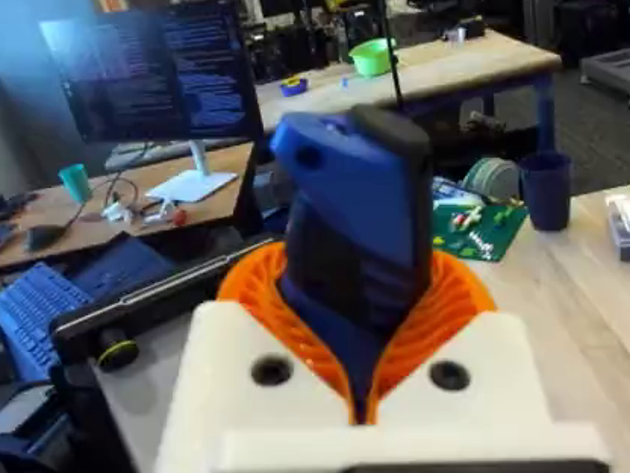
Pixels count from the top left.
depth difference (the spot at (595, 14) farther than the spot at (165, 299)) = 12.6 feet
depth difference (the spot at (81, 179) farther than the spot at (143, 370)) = 4.8 feet
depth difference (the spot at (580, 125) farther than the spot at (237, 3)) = 6.7 feet
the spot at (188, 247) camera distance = 4.9 feet
